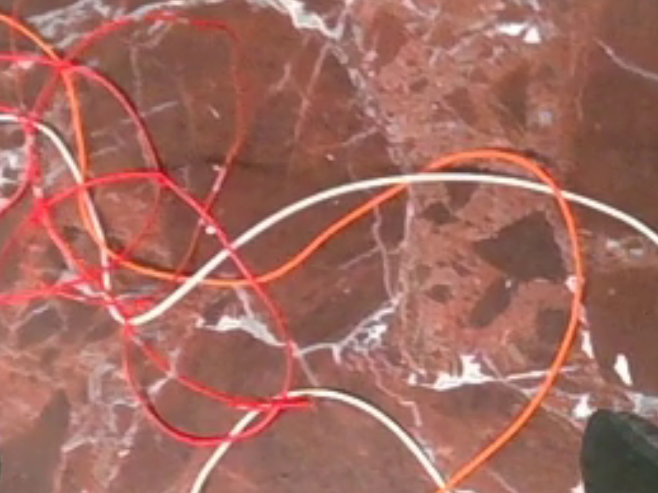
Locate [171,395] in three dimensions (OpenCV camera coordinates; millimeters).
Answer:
(-60, 57, 375)

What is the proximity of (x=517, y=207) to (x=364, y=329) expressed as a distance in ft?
0.218

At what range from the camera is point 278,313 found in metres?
0.364

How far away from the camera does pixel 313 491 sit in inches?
13.46

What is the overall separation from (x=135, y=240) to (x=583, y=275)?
6.95 inches

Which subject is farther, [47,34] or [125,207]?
[47,34]

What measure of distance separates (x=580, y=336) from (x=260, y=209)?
129mm

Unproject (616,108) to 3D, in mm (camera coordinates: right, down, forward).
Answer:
(93, -44, 330)

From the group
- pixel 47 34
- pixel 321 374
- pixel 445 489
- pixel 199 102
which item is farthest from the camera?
pixel 47 34

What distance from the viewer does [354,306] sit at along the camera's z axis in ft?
1.155

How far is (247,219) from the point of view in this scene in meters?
0.379

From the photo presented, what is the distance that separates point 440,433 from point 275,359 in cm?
6.8

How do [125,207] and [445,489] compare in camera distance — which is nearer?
[445,489]

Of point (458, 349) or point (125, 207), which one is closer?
point (458, 349)

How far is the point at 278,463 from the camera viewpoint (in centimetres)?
35.0

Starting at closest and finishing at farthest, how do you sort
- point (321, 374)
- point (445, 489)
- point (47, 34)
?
point (445, 489)
point (321, 374)
point (47, 34)

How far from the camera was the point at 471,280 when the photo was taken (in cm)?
33.7

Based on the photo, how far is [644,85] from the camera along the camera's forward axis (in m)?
0.328

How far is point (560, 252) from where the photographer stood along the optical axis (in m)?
0.326

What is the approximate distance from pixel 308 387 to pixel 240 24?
0.490 ft

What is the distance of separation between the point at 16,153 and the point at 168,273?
10.3 centimetres

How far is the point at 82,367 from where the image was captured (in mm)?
395

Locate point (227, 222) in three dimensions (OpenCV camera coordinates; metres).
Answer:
(-0.039, -0.009, 0.382)
